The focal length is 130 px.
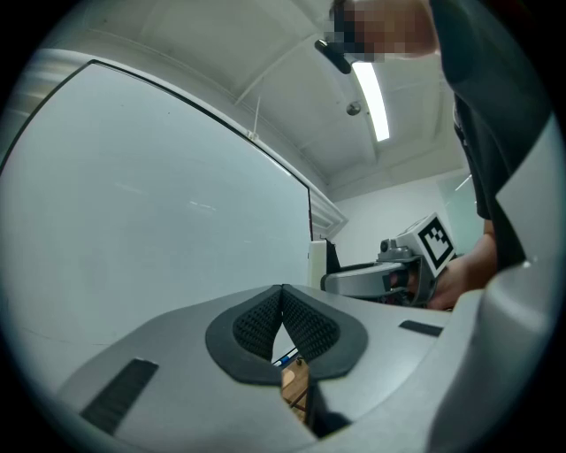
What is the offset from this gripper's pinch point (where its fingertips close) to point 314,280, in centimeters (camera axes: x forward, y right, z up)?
(4.4, 3.0, -1.5)

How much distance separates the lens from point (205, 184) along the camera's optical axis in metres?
0.324

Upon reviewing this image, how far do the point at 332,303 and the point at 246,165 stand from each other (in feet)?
1.615

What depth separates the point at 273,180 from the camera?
0.576 meters

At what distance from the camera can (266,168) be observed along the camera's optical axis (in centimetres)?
54.9

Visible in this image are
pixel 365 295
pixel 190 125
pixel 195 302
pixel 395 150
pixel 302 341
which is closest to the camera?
pixel 302 341

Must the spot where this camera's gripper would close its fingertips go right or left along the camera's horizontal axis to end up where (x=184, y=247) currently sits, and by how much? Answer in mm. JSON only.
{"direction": "left", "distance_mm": 230}

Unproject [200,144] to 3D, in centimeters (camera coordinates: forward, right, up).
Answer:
(31.8, -24.1, 23.3)

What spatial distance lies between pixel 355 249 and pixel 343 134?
2287 millimetres

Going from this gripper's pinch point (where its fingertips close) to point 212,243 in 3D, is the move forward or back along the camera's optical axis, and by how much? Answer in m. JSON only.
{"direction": "forward", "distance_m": 0.206}

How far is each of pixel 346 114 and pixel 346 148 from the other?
798mm

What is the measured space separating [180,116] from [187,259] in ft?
1.326

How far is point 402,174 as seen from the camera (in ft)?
7.043

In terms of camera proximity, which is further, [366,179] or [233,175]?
[366,179]

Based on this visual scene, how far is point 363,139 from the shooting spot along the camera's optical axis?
6.737 feet

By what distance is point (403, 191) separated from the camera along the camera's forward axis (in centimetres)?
209.8

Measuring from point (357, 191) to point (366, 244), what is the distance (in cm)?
123.7

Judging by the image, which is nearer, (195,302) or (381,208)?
(195,302)

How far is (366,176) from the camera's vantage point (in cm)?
271.5

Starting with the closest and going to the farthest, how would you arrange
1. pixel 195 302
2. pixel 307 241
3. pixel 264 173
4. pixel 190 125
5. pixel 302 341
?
pixel 302 341
pixel 195 302
pixel 190 125
pixel 264 173
pixel 307 241

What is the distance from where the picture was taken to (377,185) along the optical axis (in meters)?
2.521

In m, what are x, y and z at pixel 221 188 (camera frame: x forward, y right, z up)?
(0.363, -0.179, 0.107)

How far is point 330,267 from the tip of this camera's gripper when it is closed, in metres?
0.070

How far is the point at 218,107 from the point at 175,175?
1.495 metres

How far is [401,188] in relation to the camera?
2.132 meters

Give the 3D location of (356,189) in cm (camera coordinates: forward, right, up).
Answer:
(284.3, 172.6, 81.5)

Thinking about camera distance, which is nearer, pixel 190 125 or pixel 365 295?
pixel 365 295
